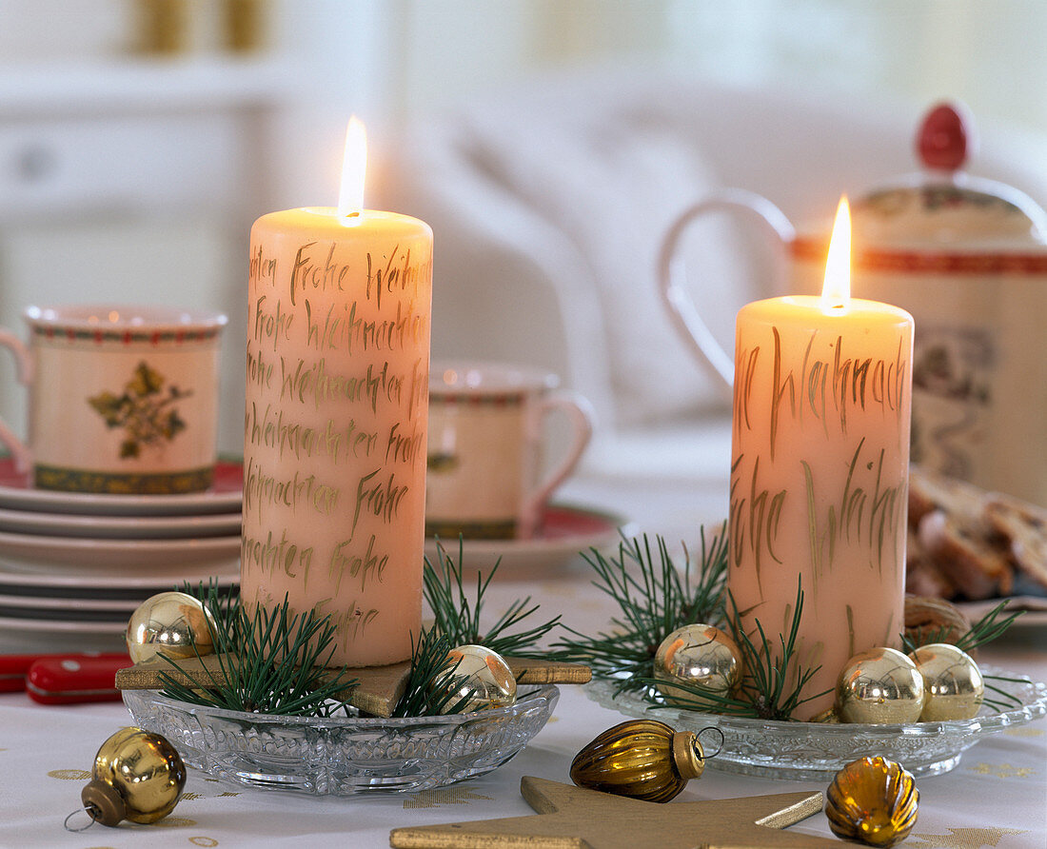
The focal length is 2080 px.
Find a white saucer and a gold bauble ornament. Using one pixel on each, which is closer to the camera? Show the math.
White saucer: at (543, 547), depth ≈ 109.7 cm
Gold bauble ornament: at (640, 761), depth ≈ 72.9 cm
Compare the depths: 72.9 < 109.7
Closer: gold bauble ornament
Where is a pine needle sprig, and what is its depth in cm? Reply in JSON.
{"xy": [266, 666], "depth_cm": 71.7}
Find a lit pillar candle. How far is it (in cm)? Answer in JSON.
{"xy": [337, 420], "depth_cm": 73.5}
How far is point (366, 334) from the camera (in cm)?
73.4
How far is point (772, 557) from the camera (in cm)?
77.7
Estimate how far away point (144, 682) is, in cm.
72.6
